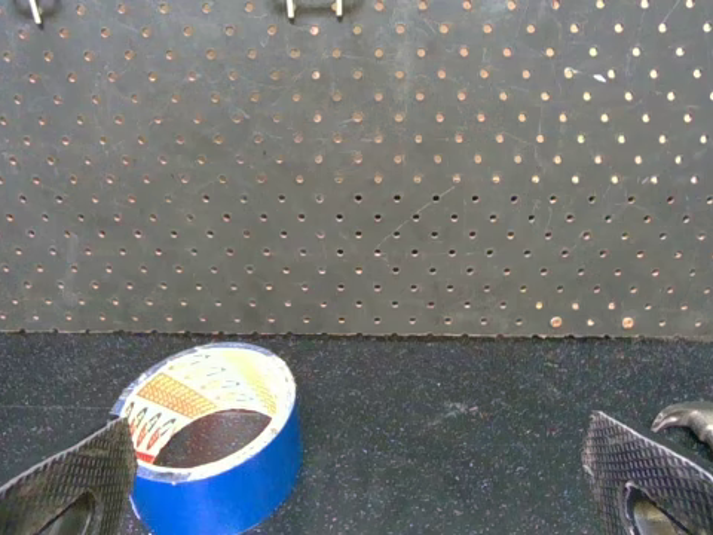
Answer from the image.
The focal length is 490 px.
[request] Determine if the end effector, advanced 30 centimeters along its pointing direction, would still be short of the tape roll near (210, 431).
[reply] nope
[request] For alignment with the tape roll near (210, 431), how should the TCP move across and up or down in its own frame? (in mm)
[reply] It's 92 millimeters to the left and 146 millimeters down.
